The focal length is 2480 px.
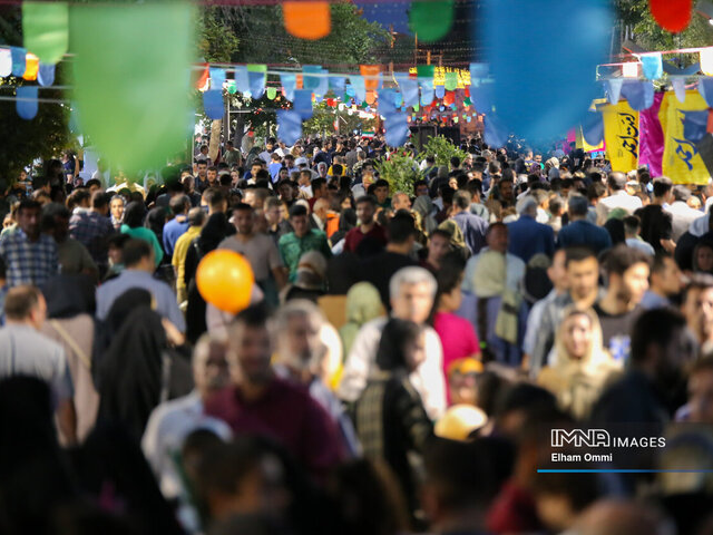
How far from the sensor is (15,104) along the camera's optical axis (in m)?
35.5

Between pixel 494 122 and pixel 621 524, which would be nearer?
pixel 621 524

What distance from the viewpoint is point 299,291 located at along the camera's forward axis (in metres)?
16.5

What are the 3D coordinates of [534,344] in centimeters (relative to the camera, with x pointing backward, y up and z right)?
(-1428, -45, 102)

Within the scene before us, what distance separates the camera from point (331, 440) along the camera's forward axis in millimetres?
9860

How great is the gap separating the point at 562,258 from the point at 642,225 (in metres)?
8.57

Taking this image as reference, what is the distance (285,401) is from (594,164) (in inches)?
1865

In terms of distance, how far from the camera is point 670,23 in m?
16.7

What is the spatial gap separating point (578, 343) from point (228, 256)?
3.89m

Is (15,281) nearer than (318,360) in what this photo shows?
No

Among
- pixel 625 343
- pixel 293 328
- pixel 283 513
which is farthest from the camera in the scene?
pixel 625 343

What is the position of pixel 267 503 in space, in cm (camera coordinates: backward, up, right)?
(-751, -71, -27)

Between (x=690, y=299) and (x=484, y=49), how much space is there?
12.9 feet

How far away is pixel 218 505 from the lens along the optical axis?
300 inches

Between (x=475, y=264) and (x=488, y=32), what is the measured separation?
2342 mm

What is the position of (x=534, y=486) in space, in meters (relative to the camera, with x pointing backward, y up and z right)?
(-8.12, -0.72, 0.58)

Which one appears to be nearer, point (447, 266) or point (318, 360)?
point (318, 360)

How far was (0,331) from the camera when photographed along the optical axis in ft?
42.9

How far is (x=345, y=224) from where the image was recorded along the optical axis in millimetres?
24642

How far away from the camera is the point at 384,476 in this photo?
837cm

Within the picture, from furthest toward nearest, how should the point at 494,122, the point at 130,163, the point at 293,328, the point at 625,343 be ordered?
the point at 494,122 → the point at 130,163 → the point at 625,343 → the point at 293,328

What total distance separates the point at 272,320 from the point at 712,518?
4.69 metres

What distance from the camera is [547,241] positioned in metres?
19.9
